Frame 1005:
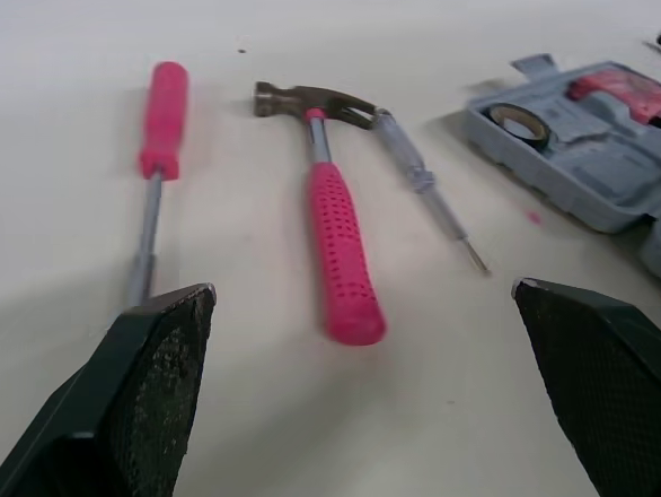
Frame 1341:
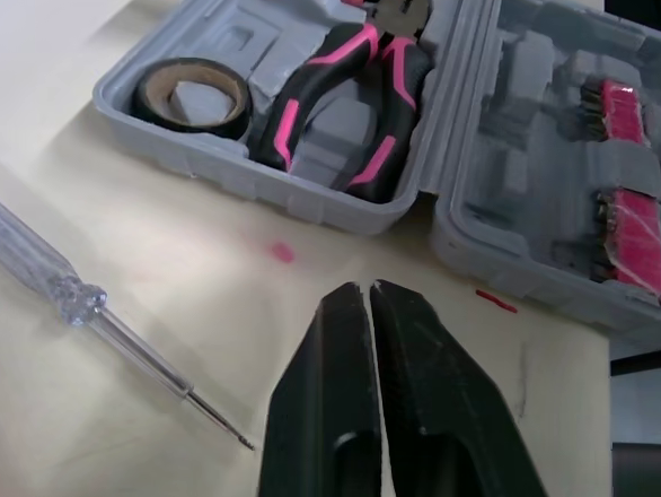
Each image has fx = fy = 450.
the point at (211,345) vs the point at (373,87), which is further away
the point at (373,87)

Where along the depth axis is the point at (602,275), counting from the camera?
15.0 centimetres

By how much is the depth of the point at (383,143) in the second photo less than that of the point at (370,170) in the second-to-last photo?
7.7 centimetres

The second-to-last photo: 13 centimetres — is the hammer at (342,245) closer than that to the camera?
no

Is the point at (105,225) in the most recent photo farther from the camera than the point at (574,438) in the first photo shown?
yes

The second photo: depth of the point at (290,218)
15.9 centimetres

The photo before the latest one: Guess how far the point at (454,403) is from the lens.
14.9 centimetres

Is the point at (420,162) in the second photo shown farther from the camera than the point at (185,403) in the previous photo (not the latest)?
yes

